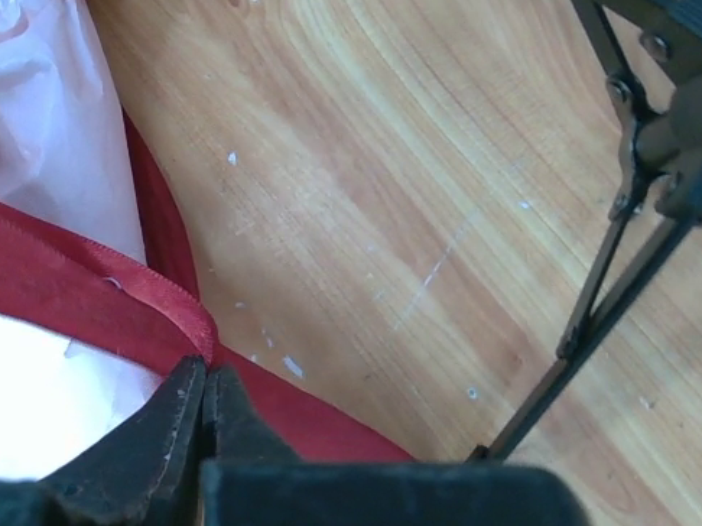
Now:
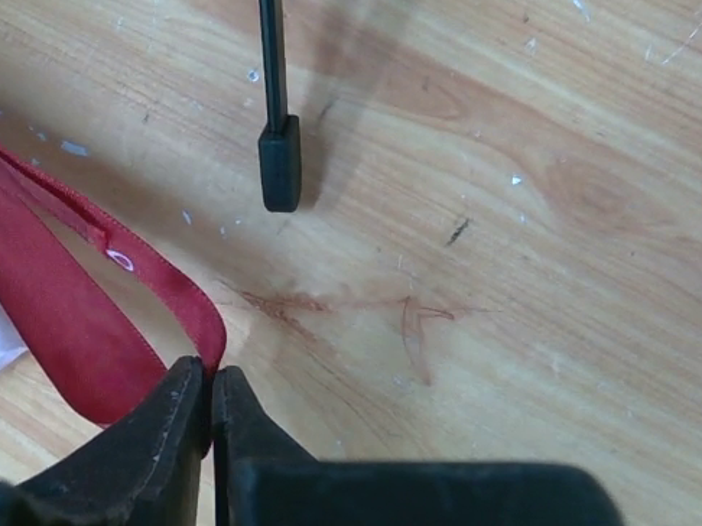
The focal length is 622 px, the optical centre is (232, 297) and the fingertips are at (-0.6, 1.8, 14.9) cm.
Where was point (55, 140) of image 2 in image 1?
[280, 351]
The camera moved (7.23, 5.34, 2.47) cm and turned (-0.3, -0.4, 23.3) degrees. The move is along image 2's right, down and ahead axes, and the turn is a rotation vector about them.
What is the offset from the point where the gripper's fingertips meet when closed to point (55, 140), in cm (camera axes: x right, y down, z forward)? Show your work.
Same point in image 1: (280, 351)
Lens distortion: small
Without the rotation = (280, 351) rotated by (0.3, 0.4, -23.3) degrees = (301, 324)
Parallax in x = 301 - 55 = 246 px
Pixels from centre = 301 - 232 = 69 px
Depth = (focal length * move right - pixels from centre * move ahead) / parallax = (622 * 7.23 - 69 * 2.47) / 246 = (4497.06 - 170.43) / 246 = 4326.63 / 246 = 17.6 cm
Right of the camera = (x - centre x) * depth / focal length = (55 - 232) * 17.6 / 622 = -5.0 cm
Down from the camera = (y - centre y) * depth / focal length = (140 - 297) * 17.6 / 622 = -4.4 cm
Offset = (right, down, depth) - fingertips = (-5.0, -4.4, 17.6) - (-0.6, 1.8, 14.9) = (-4.4, -6.2, 2.7) cm
Between the fingers? no
